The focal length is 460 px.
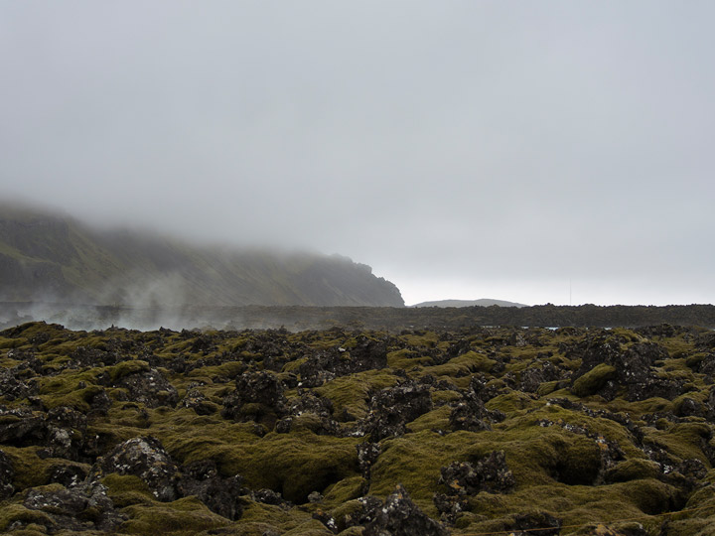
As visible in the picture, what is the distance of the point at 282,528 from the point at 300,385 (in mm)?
17234

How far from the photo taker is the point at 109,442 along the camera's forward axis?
55.8ft

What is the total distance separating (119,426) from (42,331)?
48976 millimetres

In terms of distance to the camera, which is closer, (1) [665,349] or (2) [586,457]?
(2) [586,457]

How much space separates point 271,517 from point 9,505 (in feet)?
18.2

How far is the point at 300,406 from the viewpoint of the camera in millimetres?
20203

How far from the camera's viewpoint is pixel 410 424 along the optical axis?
55.4ft

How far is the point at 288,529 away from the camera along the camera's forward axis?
34.1 feet

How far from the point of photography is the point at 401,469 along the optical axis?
12969 millimetres

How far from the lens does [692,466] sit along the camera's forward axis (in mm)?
12266

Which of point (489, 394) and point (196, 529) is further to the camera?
point (489, 394)

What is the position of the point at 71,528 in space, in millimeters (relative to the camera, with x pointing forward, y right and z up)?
(9078, -5631, -5124)

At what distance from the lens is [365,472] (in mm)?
13859

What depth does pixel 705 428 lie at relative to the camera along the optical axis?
1527cm

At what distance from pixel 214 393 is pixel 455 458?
17.0 m

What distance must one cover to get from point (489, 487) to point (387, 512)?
4656 millimetres

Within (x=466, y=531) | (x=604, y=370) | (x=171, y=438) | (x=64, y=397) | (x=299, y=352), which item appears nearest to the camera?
(x=466, y=531)

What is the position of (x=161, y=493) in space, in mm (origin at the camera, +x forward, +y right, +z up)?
(11945, -5072, -5843)

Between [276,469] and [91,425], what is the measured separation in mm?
8326

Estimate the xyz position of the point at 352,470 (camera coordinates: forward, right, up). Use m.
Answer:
(14.37, -0.17, -6.32)

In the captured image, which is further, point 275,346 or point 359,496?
point 275,346

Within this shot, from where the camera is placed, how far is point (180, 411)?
2138 centimetres

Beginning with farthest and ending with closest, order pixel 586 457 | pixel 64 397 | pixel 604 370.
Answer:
pixel 604 370
pixel 64 397
pixel 586 457
